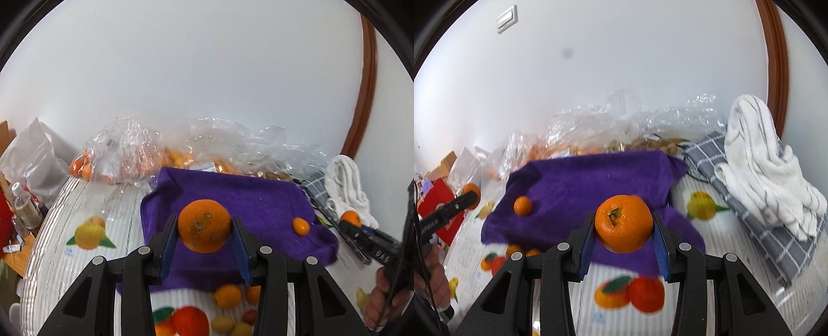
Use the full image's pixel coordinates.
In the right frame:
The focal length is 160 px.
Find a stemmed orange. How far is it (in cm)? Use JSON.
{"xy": [624, 227], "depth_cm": 9.5}
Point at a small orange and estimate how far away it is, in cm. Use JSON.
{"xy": [522, 205], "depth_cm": 25.1}
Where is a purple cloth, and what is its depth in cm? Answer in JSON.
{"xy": [581, 185], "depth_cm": 31.2}
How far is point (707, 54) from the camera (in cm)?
27.6
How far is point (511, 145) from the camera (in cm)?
36.7
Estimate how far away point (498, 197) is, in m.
0.326
